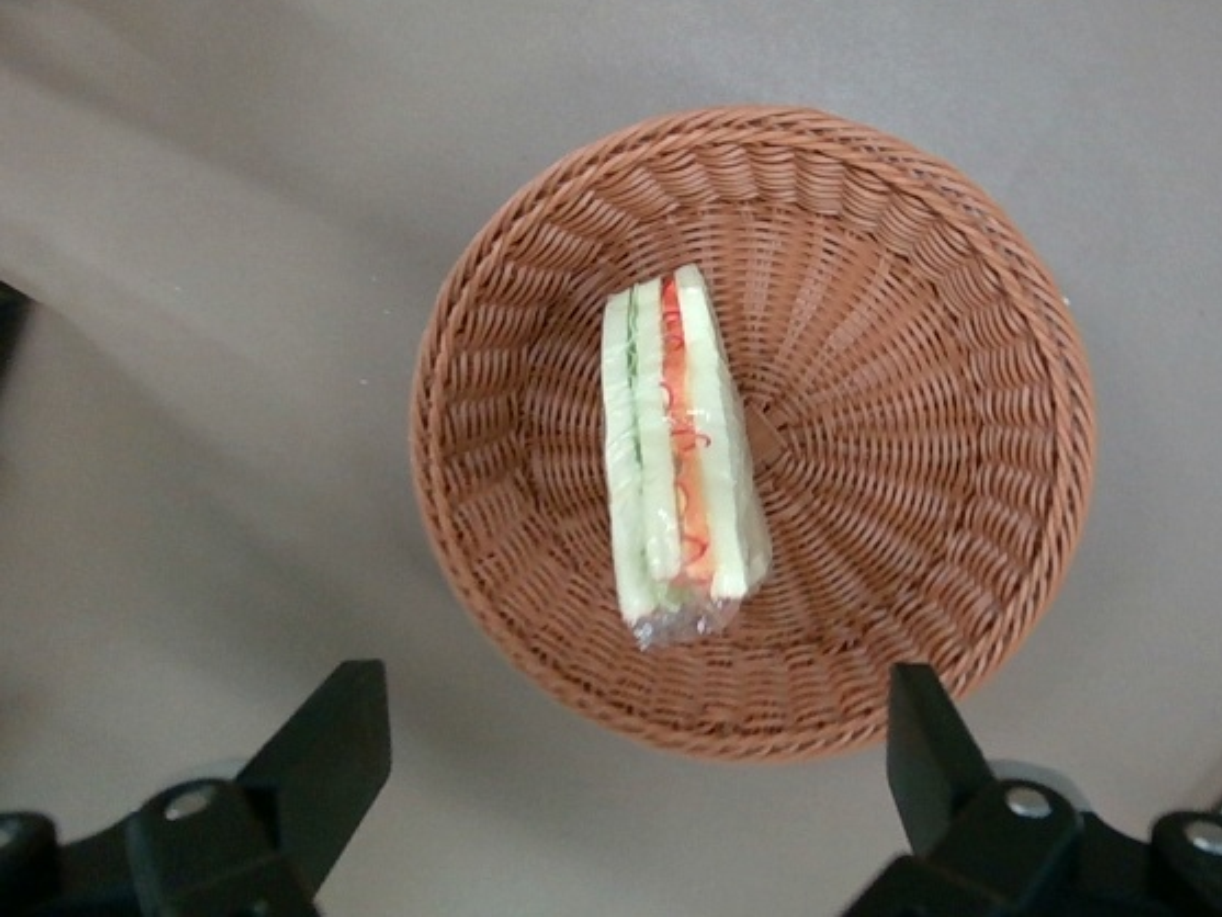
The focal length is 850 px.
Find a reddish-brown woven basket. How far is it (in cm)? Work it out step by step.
Position in the image: (909, 367)
Edge pixels: (413, 433), (1093, 433)
Size in the image = 1093 − 413 = 680 px
Actual size ≈ 29.0 cm
Distance from the camera = focal length × actual size / size in the image = 850 × 29.0 / 680 = 36.2 cm
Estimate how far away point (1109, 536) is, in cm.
41.6
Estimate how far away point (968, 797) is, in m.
0.11
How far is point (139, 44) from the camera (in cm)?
40.1
